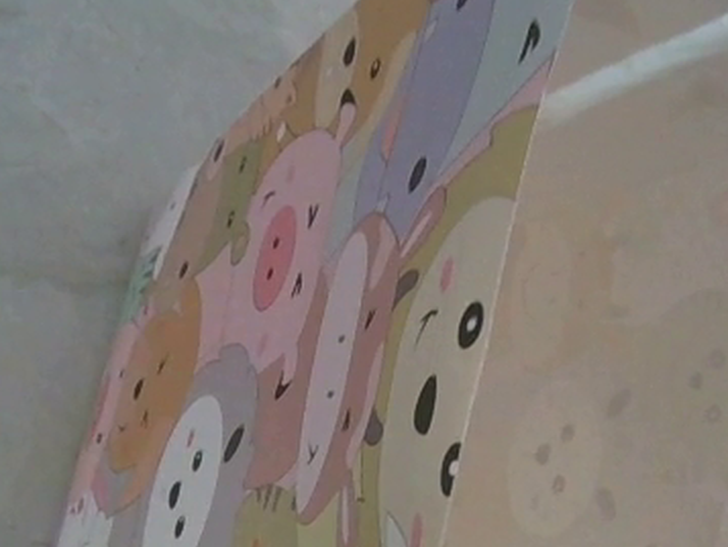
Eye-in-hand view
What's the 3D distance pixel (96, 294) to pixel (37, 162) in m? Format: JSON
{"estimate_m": 0.062}

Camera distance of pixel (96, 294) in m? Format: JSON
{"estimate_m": 0.333}

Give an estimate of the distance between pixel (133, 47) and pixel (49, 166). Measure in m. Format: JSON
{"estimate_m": 0.071}

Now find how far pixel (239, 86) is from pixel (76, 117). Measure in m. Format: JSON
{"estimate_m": 0.080}

